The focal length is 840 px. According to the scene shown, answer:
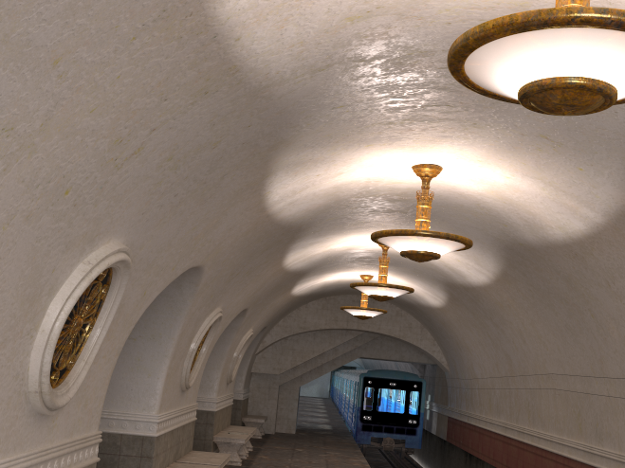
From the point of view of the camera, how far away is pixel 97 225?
5093mm

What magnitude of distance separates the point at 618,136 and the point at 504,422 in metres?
11.0

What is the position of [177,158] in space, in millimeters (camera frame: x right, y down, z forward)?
(-855, -477, 5408)

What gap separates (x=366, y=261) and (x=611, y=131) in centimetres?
961

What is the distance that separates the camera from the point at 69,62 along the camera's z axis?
3.45 m

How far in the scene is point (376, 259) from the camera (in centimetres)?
1528

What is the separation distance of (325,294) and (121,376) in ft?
39.4

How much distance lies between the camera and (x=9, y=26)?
116 inches

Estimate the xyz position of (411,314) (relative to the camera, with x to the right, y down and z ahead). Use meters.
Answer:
(2.63, 2.14, 22.27)

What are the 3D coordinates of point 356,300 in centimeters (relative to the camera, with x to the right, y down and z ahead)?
(118, 180, 2257)

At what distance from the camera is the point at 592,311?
32.5ft

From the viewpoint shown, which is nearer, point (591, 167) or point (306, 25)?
point (306, 25)

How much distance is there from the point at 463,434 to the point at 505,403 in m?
4.66

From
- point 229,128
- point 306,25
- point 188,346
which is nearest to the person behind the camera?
point 306,25

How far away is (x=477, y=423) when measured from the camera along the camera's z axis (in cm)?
1873

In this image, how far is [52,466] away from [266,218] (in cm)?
380

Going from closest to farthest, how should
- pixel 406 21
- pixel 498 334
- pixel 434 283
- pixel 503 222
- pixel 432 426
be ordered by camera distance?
pixel 406 21 < pixel 503 222 < pixel 498 334 < pixel 434 283 < pixel 432 426

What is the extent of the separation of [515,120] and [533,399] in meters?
8.53

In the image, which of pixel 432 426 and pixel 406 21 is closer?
pixel 406 21

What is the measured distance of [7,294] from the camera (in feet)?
14.3

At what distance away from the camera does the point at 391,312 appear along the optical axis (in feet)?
73.9

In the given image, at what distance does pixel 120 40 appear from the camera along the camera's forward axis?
142 inches

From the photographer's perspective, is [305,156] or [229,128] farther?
[305,156]
